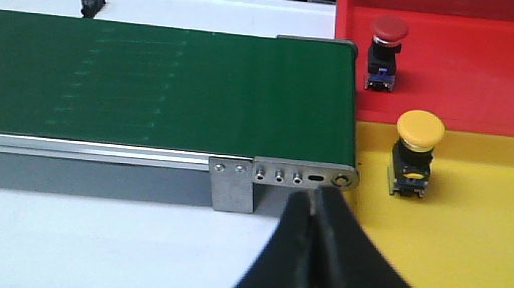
In this image, is the yellow button narrower than 0.08 m? Format: JSON Answer: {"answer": true}
Which one is farther, camera-wise: the red tray or the yellow button? Format: JSON Answer: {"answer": "red tray"}
